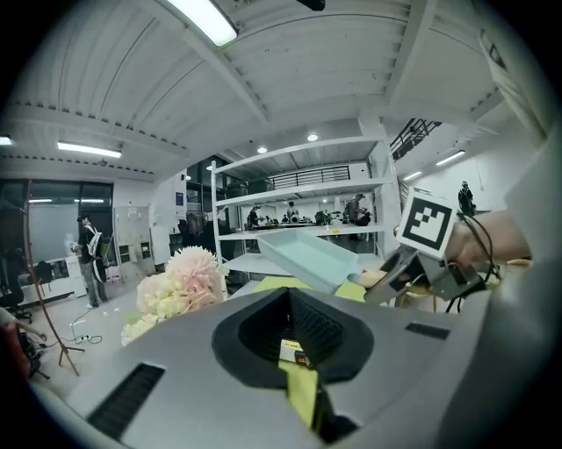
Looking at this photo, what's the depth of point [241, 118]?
Approximately 6ft.
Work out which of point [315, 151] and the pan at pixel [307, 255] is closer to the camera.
The pan at pixel [307, 255].
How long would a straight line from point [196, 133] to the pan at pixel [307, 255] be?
Approximately 9ft.
